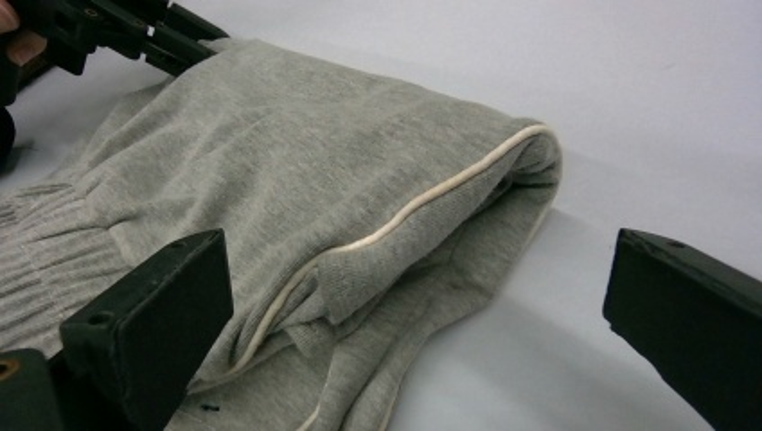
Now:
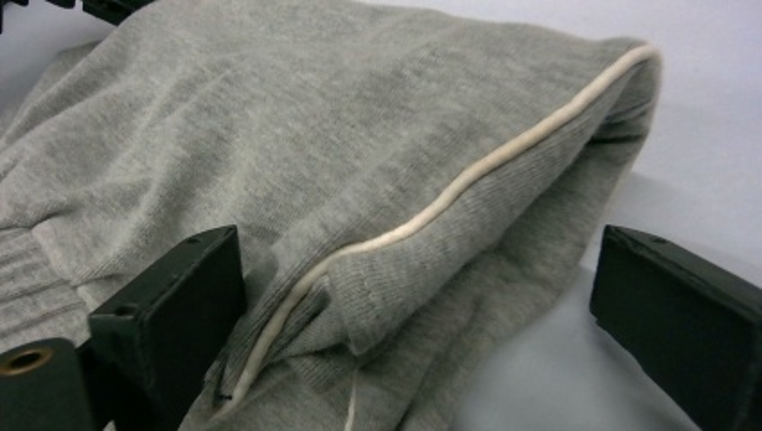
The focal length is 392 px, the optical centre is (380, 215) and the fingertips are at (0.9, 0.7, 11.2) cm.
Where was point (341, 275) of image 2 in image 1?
[325, 266]
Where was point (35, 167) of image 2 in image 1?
[113, 185]
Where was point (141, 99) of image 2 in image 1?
[189, 137]
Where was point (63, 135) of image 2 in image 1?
[133, 162]
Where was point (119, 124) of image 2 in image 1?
[172, 155]
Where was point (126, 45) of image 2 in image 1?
[180, 94]
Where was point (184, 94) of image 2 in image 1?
[223, 135]
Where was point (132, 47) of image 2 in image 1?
[184, 96]
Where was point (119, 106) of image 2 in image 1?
[173, 142]
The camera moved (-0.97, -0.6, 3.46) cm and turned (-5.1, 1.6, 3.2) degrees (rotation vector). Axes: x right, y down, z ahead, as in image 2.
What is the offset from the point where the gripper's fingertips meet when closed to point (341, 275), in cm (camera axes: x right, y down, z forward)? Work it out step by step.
Match in image 1: (325, 266)
Lens distortion: small
With the camera's turn undone = (325, 266) rotated by (5.1, -1.6, -3.2) degrees = (316, 234)
Shift in y = 234 - 275 = -41 px
Pixels from centre = 234 - 215 = 19 px
Depth = (focal length * move down - pixels from centre * move ahead) / shift = (392 * (-0.6) - 19 * 3.46) / (-41) = (-235.2 - 65.74) / (-41) = -300.94 / (-41) = 7.3 cm
Right of the camera = (x - centre x) * depth / focal length = (341 - 380) * 7.3 / 392 = -0.7 cm
Down from the camera = (y - centre y) * depth / focal length = (275 - 215) * 7.3 / 392 = 1.1 cm
From the fingertips = (right, down, depth) - fingertips = (-0.7, 1.1, 7.3) - (0.9, 0.7, 11.2) = (-1.6, 0.4, -3.9) cm
Between the fingers? maybe
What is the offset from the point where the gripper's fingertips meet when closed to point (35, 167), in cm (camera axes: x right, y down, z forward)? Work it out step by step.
Match in image 1: (113, 185)
Lens distortion: small
With the camera's turn undone = (113, 185) rotated by (5.1, -1.6, -3.2) degrees = (92, 164)
Shift in x = 92 - 35 = 57 px
Pixels from centre = 92 - 380 = -288 px
Depth = (focal length * move right - pixels from centre * move ahead) / shift = (392 * (-0.97) - (-288) * 3.46) / 57 = (-380.24 - (-996.48)) / 57 = 616.24 / 57 = 10.8 cm
Right of the camera = (x - centre x) * depth / focal length = (35 - 380) * 10.8 / 392 = -9.5 cm
Down from the camera = (y - centre y) * depth / focal length = (167 - 215) * 10.8 / 392 = -1.3 cm
From the fingertips = (right, down, depth) - fingertips = (-9.5, -1.3, 10.8) - (0.9, 0.7, 11.2) = (-10.4, -2.0, -0.4) cm
Between the fingers? no
